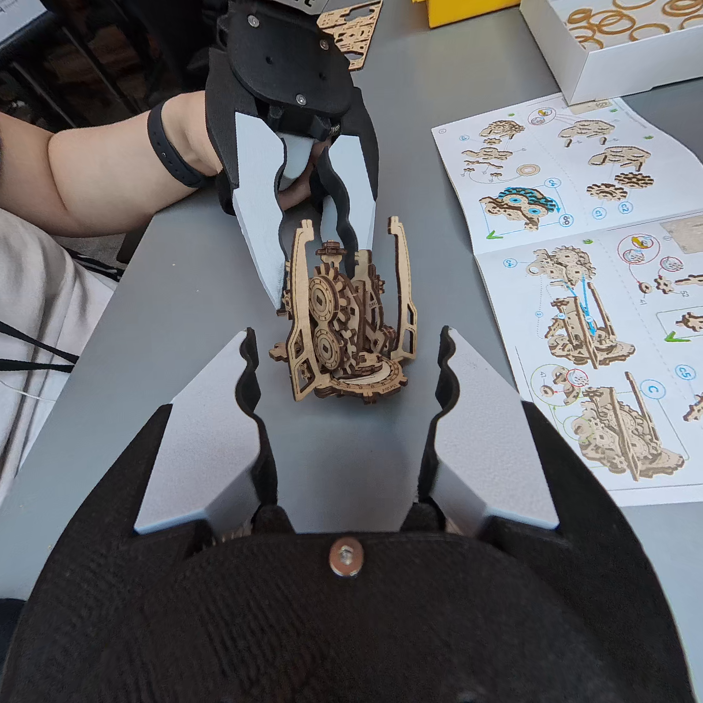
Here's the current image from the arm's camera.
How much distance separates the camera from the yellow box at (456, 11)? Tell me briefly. The yellow box at (456, 11) sits about 0.323 m away.
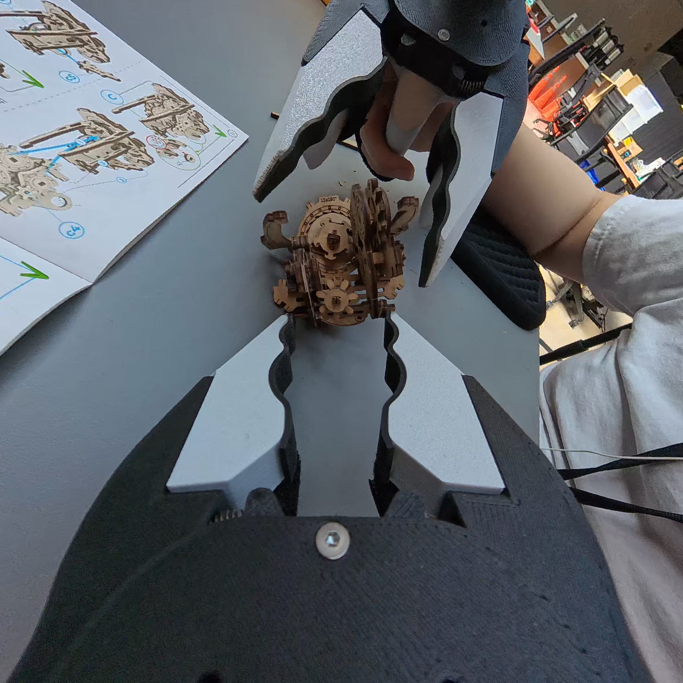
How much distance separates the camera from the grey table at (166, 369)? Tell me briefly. The grey table at (166, 369) sits about 0.124 m away.
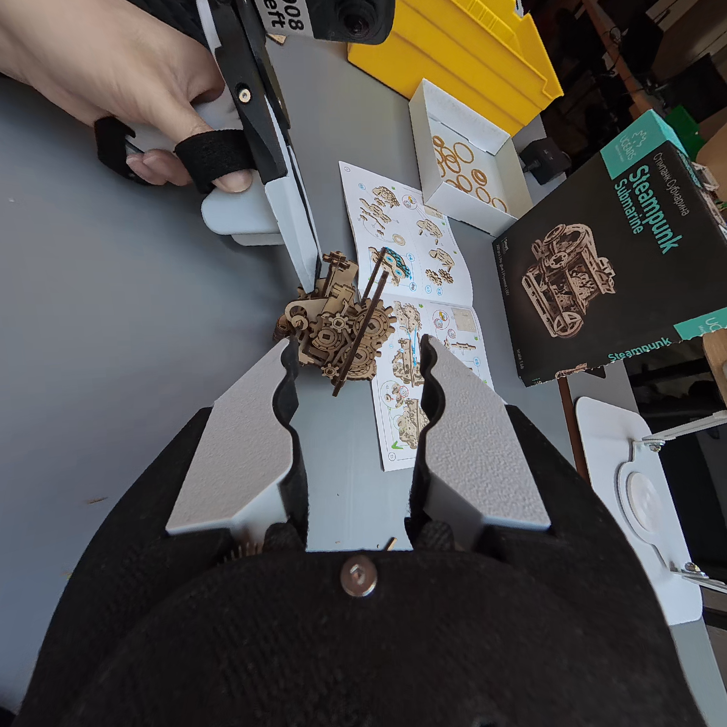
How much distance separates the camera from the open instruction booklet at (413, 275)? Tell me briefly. The open instruction booklet at (413, 275) sits about 0.297 m away.
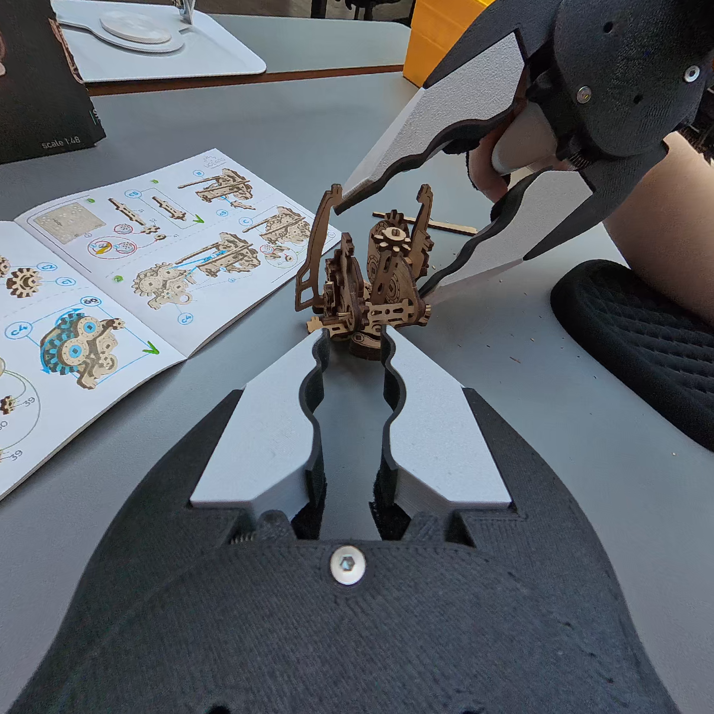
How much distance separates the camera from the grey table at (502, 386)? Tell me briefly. The grey table at (502, 386) sits about 0.206 m away.
